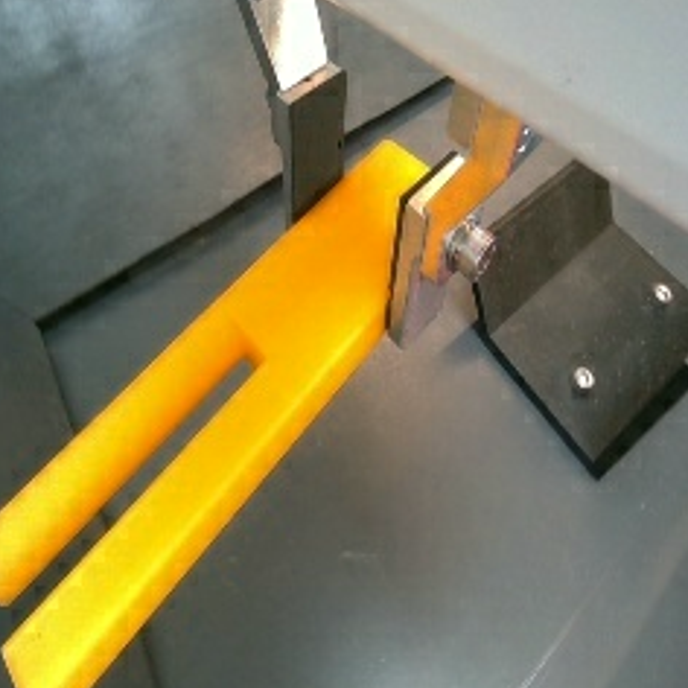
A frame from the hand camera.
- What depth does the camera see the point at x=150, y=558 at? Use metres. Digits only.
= 0.105
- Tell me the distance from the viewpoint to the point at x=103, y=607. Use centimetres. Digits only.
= 10.0
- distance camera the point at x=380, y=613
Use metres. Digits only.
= 0.198
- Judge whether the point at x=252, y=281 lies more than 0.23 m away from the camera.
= No
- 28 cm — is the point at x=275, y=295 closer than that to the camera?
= Yes
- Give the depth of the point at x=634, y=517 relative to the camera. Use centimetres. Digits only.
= 22.3
